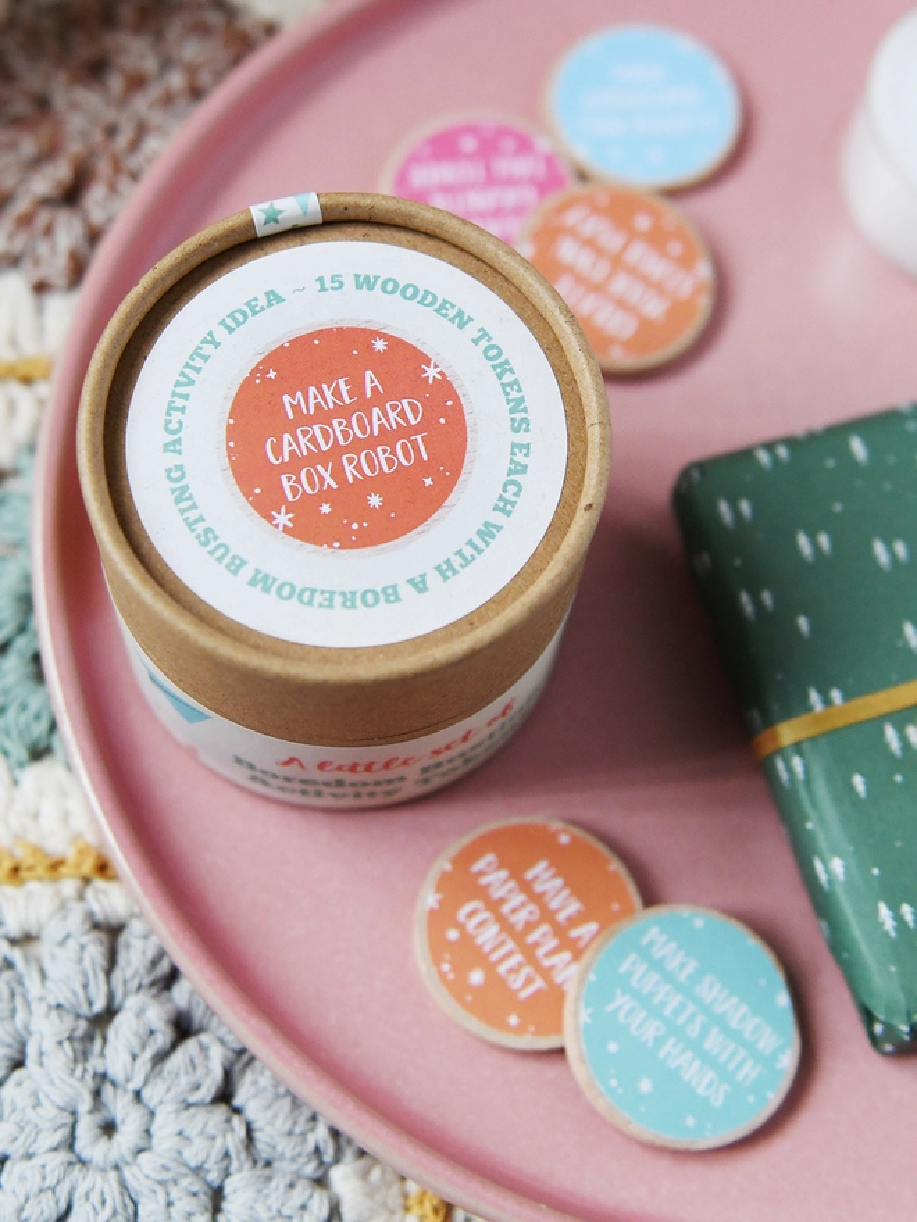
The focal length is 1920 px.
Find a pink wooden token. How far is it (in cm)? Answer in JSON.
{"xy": [478, 171], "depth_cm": 33.9}
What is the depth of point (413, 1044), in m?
0.290
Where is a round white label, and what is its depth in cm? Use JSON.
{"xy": [348, 446], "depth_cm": 25.9}
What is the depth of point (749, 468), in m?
0.309
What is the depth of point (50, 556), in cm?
30.7
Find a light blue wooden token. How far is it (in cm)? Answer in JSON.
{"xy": [681, 1028], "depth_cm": 28.8}
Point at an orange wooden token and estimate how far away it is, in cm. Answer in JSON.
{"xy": [516, 925], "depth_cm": 29.4}
